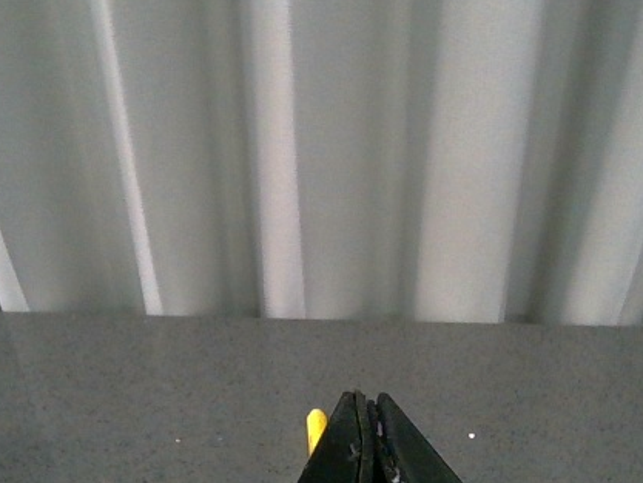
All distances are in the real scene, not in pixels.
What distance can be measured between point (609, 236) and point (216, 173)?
1.270 ft

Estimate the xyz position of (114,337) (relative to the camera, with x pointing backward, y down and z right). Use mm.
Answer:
(-616, 98, -211)

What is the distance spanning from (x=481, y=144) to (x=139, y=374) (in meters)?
0.375

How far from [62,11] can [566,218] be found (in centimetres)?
52.7

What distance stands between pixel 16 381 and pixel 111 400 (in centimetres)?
10.2

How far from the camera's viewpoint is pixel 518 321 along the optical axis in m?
0.683

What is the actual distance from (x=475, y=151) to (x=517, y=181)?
4.7 centimetres

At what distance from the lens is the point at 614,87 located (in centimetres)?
54.7

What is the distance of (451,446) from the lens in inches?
18.91

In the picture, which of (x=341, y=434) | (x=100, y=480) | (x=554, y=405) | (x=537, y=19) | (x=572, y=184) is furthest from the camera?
(x=572, y=184)

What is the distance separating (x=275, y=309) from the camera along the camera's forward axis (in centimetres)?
65.5

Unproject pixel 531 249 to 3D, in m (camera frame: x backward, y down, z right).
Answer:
(-0.655, 0.009, 0.221)

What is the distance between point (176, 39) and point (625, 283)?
1.588 feet

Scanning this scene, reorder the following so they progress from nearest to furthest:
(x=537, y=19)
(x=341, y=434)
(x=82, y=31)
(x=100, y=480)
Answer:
(x=341, y=434) < (x=100, y=480) < (x=537, y=19) < (x=82, y=31)

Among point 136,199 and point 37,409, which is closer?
point 37,409

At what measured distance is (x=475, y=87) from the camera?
530mm

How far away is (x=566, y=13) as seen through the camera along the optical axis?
1.763 ft

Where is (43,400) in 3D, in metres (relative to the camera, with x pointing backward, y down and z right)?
(-0.529, 0.141, -0.247)

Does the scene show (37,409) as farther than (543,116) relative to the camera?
No

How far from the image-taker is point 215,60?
573 millimetres

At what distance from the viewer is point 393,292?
2.264ft

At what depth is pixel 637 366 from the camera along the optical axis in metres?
0.572

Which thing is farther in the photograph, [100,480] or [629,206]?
[629,206]
